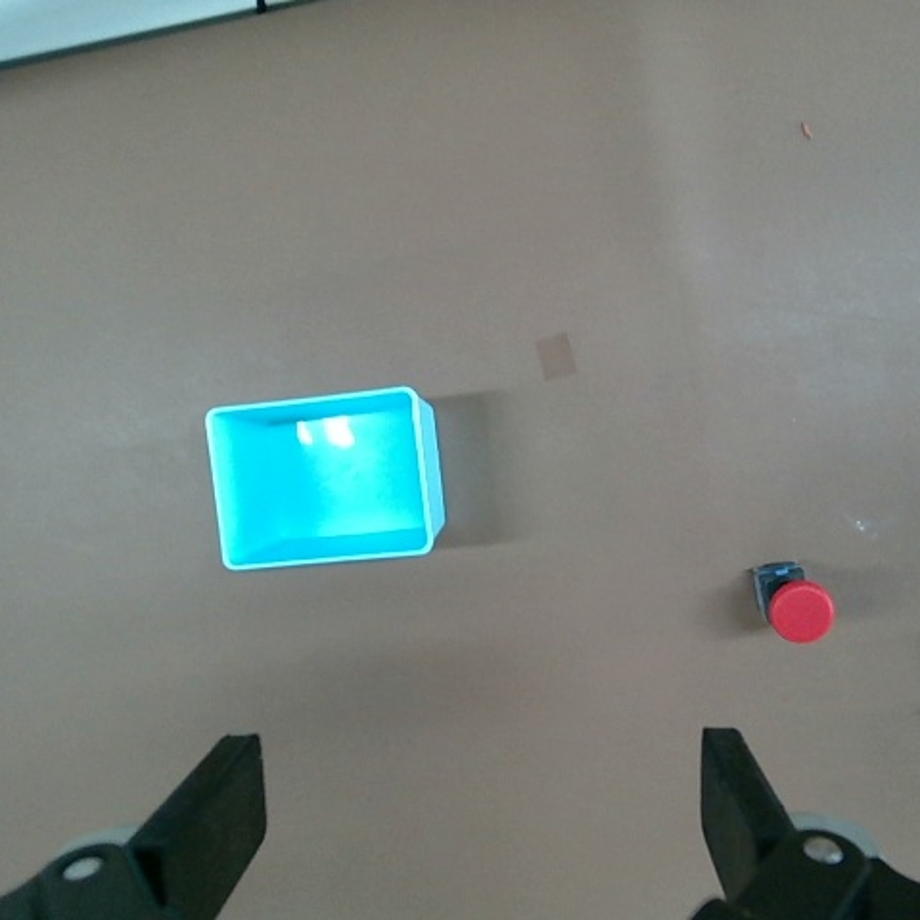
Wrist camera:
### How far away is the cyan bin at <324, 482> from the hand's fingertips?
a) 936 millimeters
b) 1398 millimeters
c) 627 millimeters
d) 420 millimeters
d

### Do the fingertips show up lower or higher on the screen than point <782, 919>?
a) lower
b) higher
b

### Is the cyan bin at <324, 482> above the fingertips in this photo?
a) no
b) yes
b

